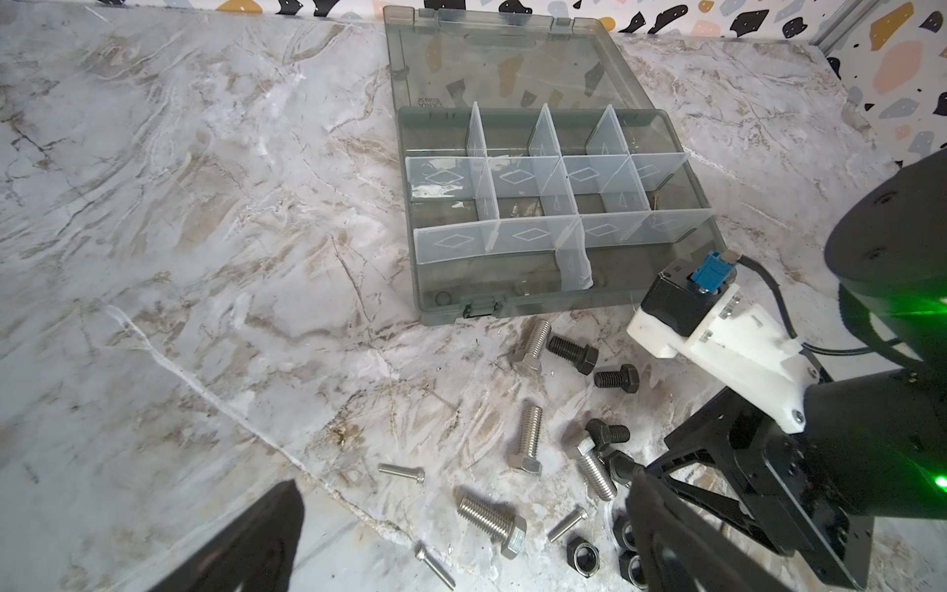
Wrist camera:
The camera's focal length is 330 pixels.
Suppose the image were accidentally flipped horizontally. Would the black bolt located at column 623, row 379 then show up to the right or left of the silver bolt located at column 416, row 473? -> left
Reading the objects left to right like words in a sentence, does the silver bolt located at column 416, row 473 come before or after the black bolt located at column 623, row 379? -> before
